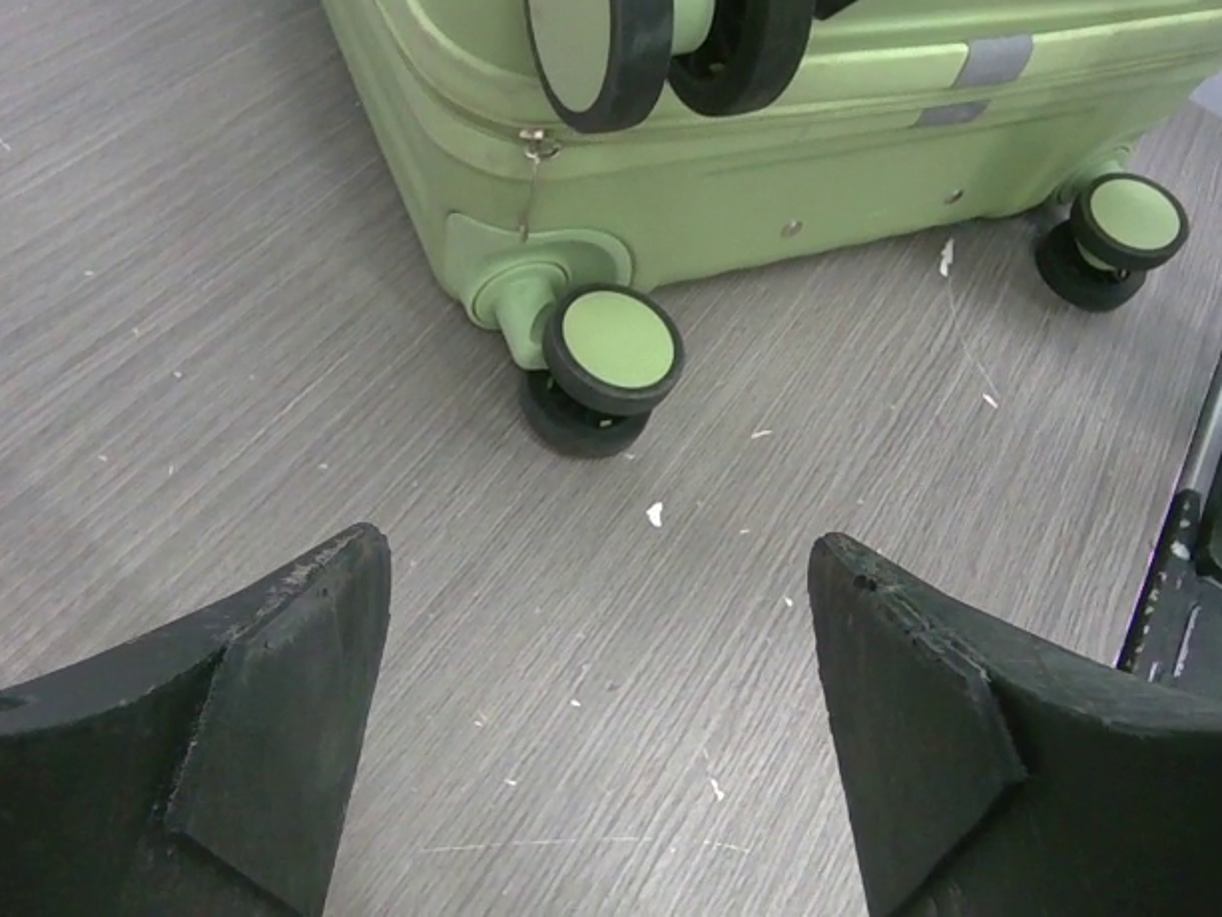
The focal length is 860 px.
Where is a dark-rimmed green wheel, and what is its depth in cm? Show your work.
Location: (609, 333)
Edges: (553, 312), (672, 386)
Size in the image = √((672 - 553)² + (386 - 312)²) = 140 px
Real size ≈ 5.3 cm
Depth = focal length · real size / size in the image = 860 · 5.3 / 140 = 32.6 cm
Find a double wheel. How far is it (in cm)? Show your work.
Location: (591, 397)
Edges: (560, 450), (638, 294)
Size in the image = √((638 - 560)² + (450 - 294)²) = 174 px
Real size ≈ 7.0 cm
Depth = focal length · real size / size in the image = 860 · 7.0 / 174 = 34.6 cm
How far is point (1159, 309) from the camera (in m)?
0.475
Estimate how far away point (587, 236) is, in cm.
32.5
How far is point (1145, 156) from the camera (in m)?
0.546
